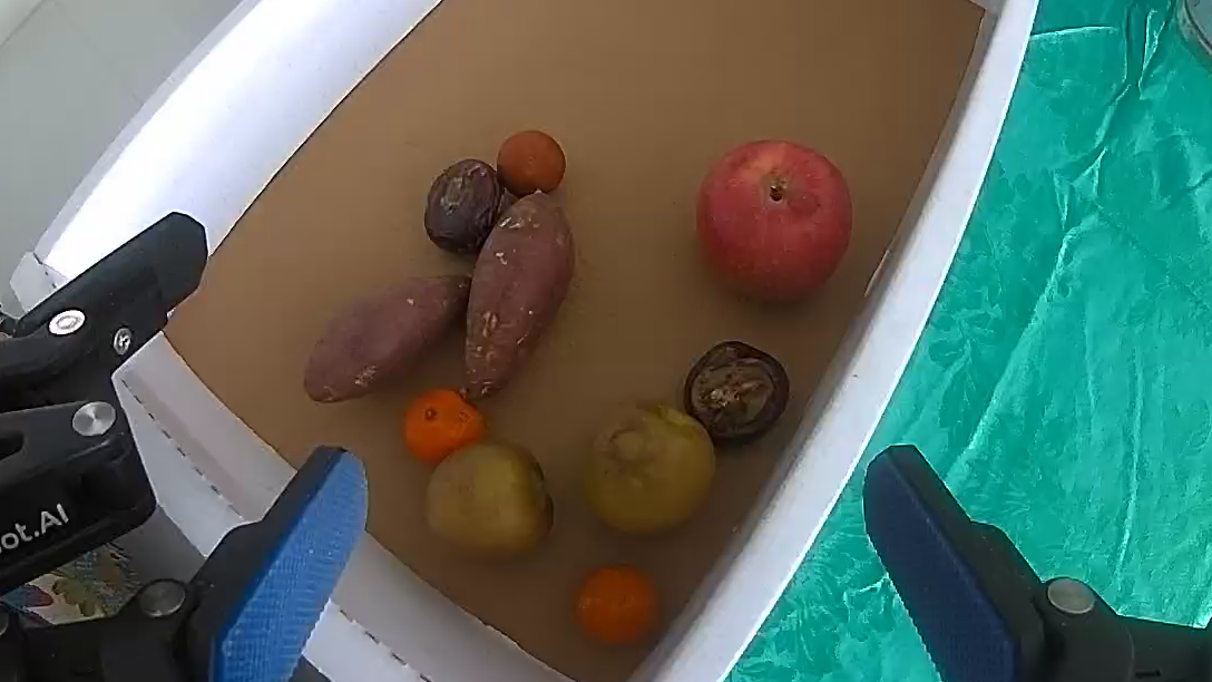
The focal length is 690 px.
Question: How much jaw opening does the red apple require? Write numbers in words.
Answer: Six centimetres

Question: Is the breadth of the yellow fruit at <653, 463> smaller than 9.5 centimetres? (yes/no)
Answer: Yes

Question: Of the two, the green cloth and the yellow fruit at <653, 463>, which one is farther back?
Answer: The green cloth

